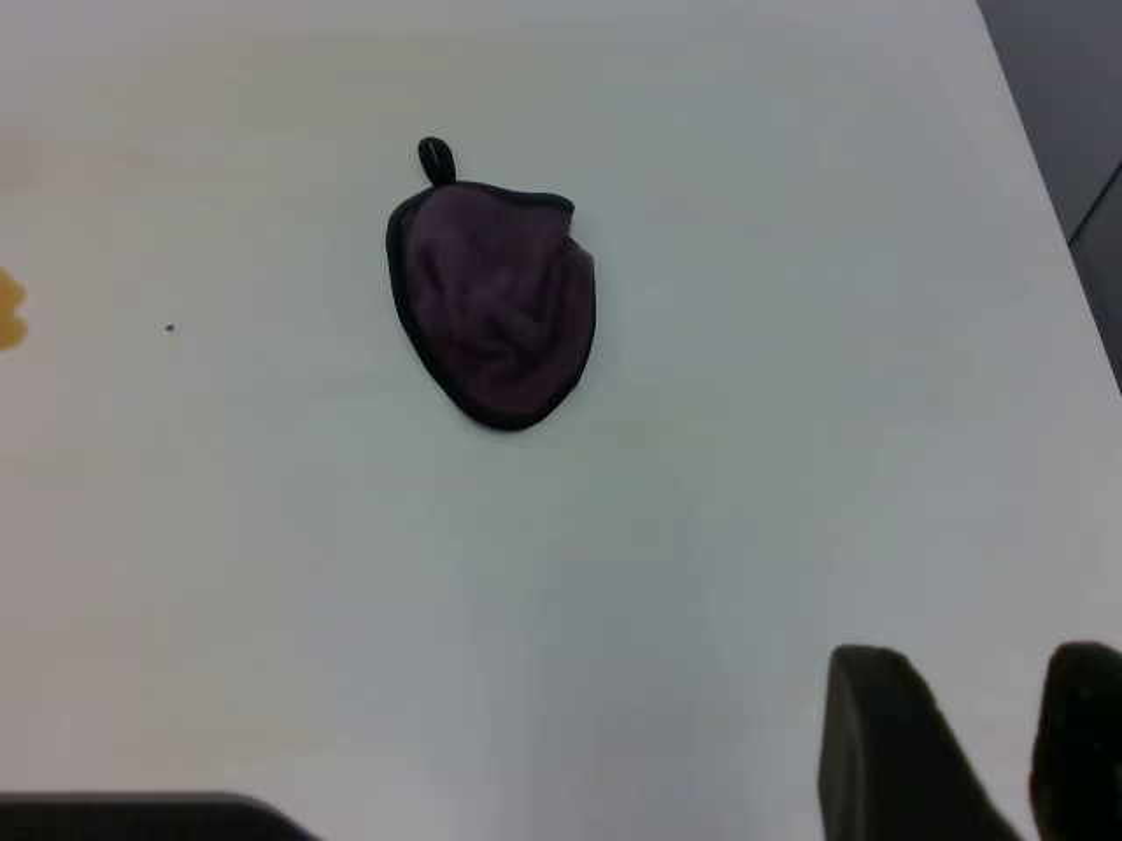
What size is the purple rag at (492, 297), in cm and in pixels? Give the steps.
Physical size ≈ 13.1 cm
Edge pixels: (388, 249), (591, 342)
Size in the image = √((591 − 388)² + (342 − 249)²) = 223 px
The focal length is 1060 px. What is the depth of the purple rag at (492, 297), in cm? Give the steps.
Distance = focal length × physical size ÷ size in the image = 1060 × 13.1 ÷ 223 = 62.3 cm
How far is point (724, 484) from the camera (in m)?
0.550
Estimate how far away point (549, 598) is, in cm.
51.3
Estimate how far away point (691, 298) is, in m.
0.610
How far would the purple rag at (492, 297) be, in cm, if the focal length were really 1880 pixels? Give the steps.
Distance = focal length × physical size ÷ size in the image = 1880 × 13.1 ÷ 223 = 110.4 cm
